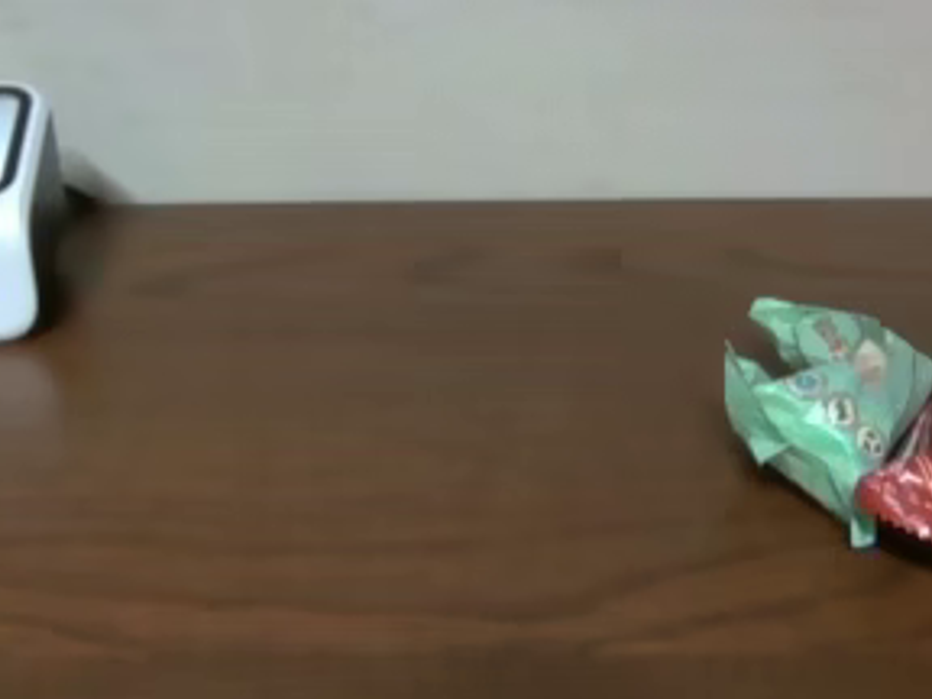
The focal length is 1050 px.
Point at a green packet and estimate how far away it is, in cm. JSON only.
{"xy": [820, 419], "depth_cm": 35.5}
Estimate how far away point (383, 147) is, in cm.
59.3
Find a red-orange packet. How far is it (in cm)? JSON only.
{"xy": [927, 493], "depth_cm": 32.4}
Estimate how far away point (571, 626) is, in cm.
32.8
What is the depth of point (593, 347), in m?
0.471
